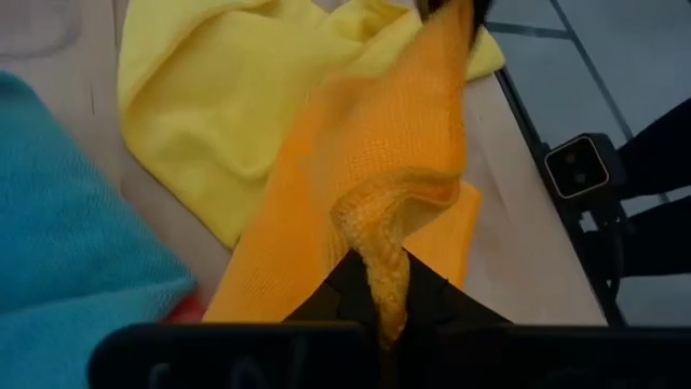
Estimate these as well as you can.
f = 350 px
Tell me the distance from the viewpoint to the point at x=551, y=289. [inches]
I'd say 11 inches.
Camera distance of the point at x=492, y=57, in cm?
I'd estimate 34 centimeters.
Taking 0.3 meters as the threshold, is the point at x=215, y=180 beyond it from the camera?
Nope.
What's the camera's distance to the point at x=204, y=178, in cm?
Roughly 21 centimeters.
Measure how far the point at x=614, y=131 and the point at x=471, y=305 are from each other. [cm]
Roughly 223 centimeters.
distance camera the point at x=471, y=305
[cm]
6 centimeters from the camera.
